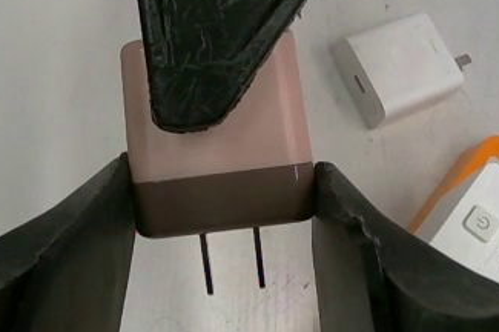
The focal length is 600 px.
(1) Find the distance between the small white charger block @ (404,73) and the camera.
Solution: Depth: 34.8 centimetres.
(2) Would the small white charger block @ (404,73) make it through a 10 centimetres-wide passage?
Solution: Yes.
